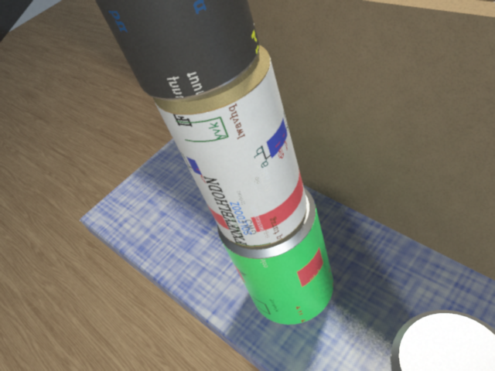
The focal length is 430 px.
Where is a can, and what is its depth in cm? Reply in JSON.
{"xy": [242, 156], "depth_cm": 22.8}
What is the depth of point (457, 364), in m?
0.19
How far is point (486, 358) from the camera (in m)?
0.19
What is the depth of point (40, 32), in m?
3.94
